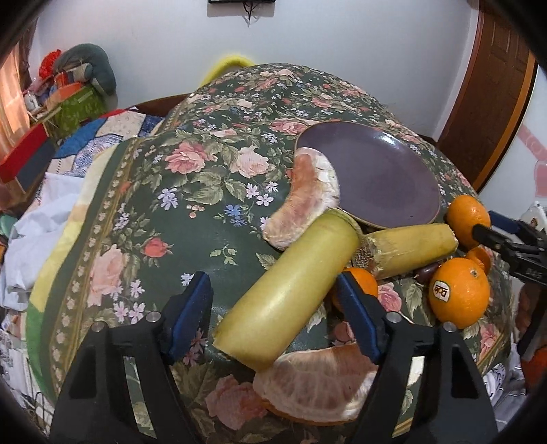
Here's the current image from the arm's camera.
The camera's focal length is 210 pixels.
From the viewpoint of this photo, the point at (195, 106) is 449 millimeters away.
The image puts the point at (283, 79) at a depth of 451 millimeters.
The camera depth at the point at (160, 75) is 1011 millimeters.
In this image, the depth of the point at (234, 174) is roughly 206 millimeters.
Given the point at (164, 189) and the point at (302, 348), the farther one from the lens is the point at (164, 189).
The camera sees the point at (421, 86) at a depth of 1275 millimeters.
